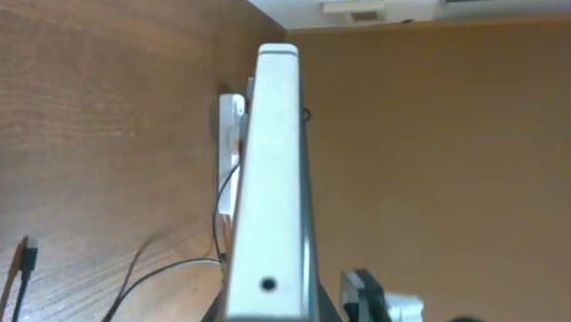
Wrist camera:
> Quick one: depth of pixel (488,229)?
Roughly 0.937 metres.
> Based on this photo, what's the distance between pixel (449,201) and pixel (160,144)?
Roughly 0.713 metres.
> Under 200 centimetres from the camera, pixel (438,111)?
Yep.
